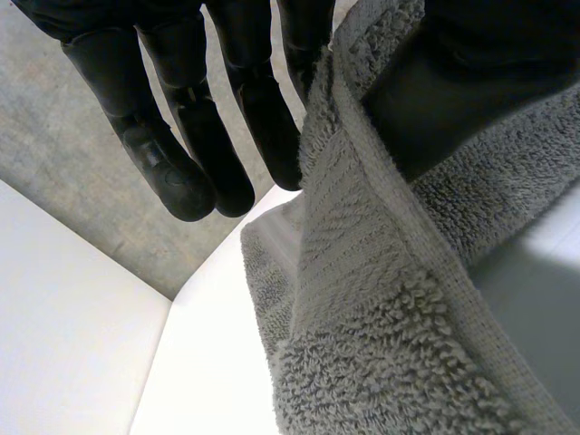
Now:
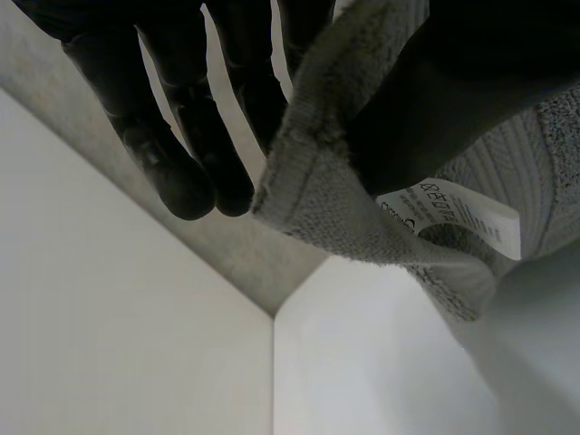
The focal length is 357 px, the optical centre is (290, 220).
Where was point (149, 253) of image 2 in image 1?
out of view
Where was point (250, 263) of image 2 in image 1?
[142, 237]
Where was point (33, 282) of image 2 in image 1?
out of view
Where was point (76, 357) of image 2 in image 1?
out of view
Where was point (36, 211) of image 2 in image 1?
out of view
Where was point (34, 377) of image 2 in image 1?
out of view
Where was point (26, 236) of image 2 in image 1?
out of view
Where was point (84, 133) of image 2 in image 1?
out of view
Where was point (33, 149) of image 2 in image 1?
out of view
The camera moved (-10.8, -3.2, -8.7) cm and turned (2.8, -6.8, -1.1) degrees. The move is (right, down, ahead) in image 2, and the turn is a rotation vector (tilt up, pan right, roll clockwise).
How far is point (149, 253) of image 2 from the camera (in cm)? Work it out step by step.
In image 1: out of view, so can't triangulate
Depth by eye ~ 61.3 cm
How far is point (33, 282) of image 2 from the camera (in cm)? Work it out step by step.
In image 1: out of view, so can't triangulate
Depth by eye ~ 39.7 cm
